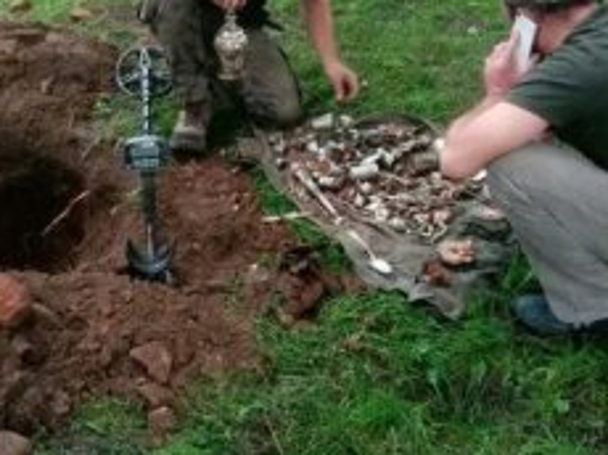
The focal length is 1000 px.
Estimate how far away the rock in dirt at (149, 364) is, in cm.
253.7
